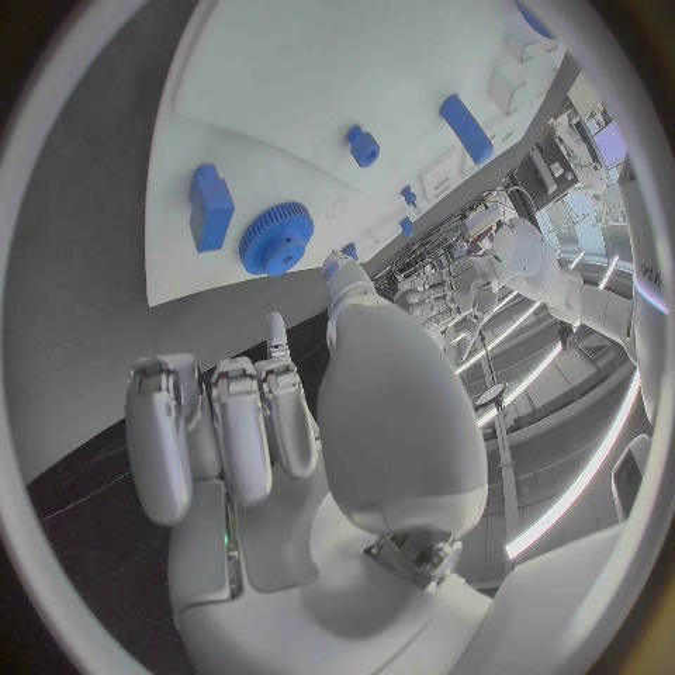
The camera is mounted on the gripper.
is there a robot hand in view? yes, a robot hand with jointed fingers is in view.
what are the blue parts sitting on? a white board or tray
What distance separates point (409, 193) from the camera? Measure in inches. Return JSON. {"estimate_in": 7.4}
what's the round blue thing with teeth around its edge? it's a blue gear.
